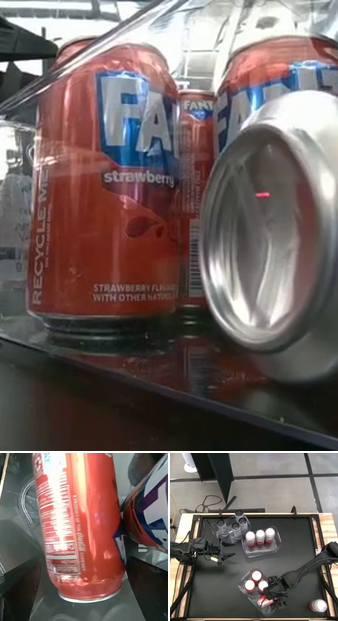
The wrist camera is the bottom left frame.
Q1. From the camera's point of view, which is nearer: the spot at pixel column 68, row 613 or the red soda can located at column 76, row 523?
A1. The red soda can located at column 76, row 523

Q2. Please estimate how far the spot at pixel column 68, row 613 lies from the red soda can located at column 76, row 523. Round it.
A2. ~12 cm

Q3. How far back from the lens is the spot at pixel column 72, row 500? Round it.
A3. ~8 cm

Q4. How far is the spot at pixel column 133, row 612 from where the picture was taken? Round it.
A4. ~16 cm

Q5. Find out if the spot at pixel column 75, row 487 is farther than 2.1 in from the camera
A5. Yep

